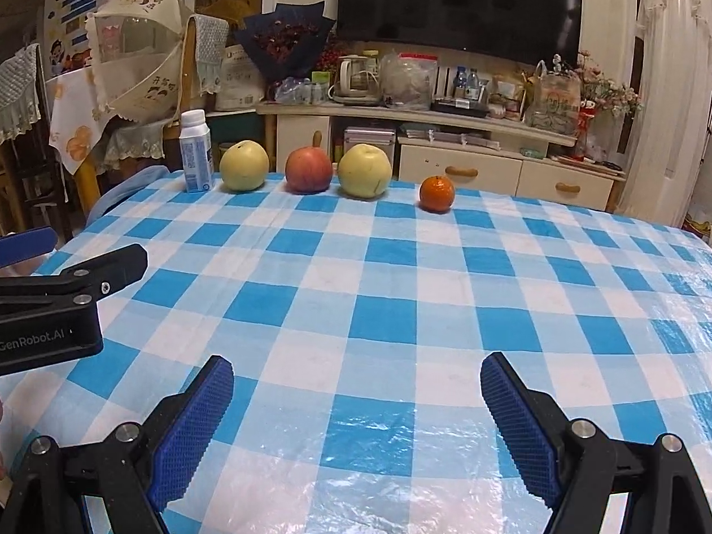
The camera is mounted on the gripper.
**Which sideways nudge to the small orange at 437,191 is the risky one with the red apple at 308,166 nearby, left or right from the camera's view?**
Left.

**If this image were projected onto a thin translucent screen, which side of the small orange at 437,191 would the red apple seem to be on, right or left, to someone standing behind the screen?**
Right.

